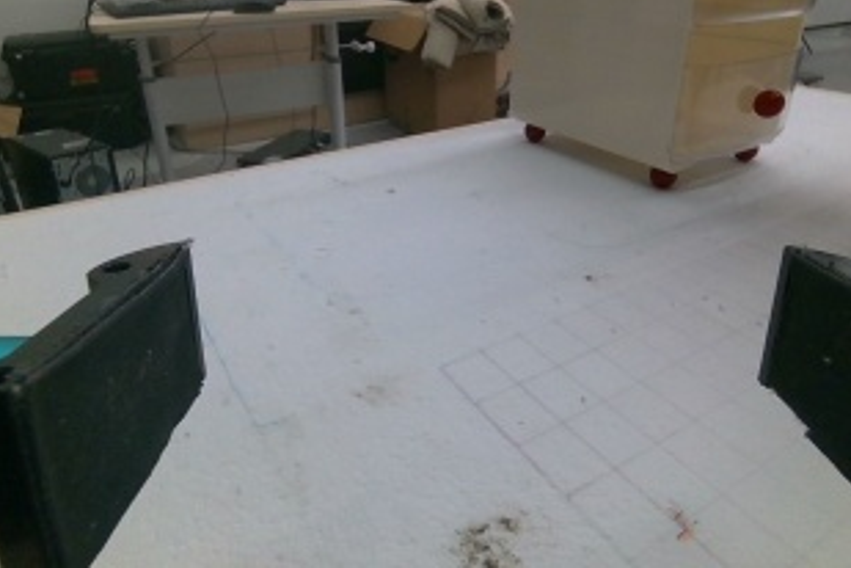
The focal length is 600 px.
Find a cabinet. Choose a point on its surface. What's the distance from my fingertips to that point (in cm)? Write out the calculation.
Where the fingertips would meet: at (472, 276), depth: about 11.4 cm
Cabinet: at (648, 31), depth: about 36.5 cm
Forward = object depth - fingertip depth = 36.5 - 11.4 = 25.1 cm
Right of the fingertips: about 12.9 cm
Down from the fingertips: about -13.3 cm
Straight-line distance = sqrt(forward^2 + right^2 + down^2) = sqrt(25.1^2 + 12.9^2 + (-13.3)^2) = 31.2 cm
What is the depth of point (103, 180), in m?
1.378
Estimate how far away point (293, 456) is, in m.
0.200
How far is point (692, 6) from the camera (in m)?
0.337
